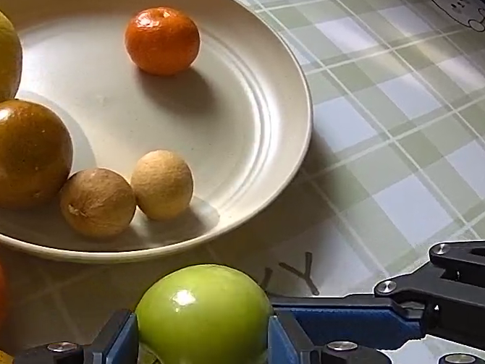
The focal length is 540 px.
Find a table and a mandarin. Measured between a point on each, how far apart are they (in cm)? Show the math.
Table: pixel (393, 83), depth ≈ 31.8 cm
Mandarin: pixel (163, 41), depth ≈ 25.7 cm
Offset in the image plane ≈ 13.9 cm
Depth offset = 31.8 − 25.7 = 6.1 cm
Total distance = √(offset in the image plane² + depth offset²) = √(13.9² + 6.1²) = 15.2 cm
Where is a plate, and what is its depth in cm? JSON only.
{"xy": [270, 141], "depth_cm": 25.3}
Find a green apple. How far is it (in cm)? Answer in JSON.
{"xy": [203, 329], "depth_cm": 14.5}
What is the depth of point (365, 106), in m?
0.298
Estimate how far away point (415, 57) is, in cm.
34.1
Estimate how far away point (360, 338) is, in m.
0.172
